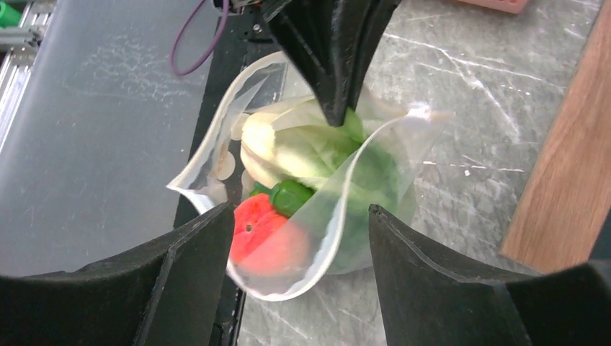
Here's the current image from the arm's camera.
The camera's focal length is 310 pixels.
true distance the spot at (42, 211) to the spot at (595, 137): 0.77 metres
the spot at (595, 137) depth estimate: 0.35 metres
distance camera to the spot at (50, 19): 0.61 metres
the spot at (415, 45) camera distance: 0.44 metres
